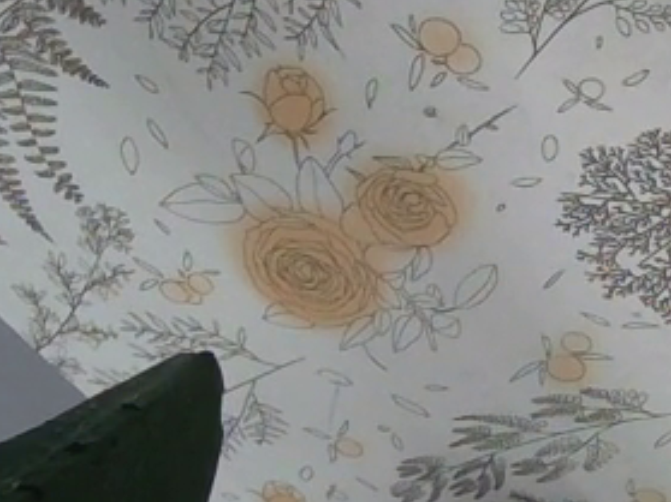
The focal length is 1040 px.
From the lens, point (407, 277) is about 29 cm away.
Along the camera's viewing axis, point (424, 440) is 33 cm out.
Point (85, 80) has a depth from the camera of 28 cm.
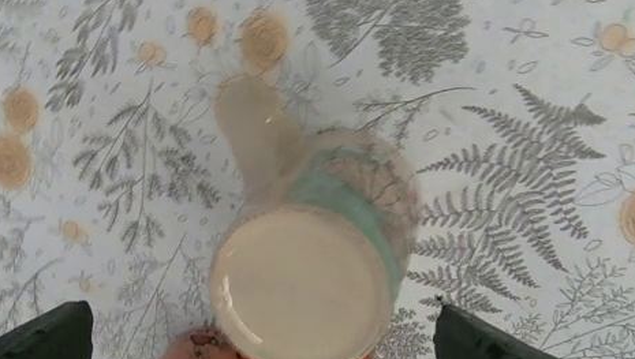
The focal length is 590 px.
From the lens, point (175, 295) is about 40 cm away.
Along the camera's viewing axis, point (264, 38) is 35 cm out.
Point (518, 7) has a depth from the camera of 32 cm.
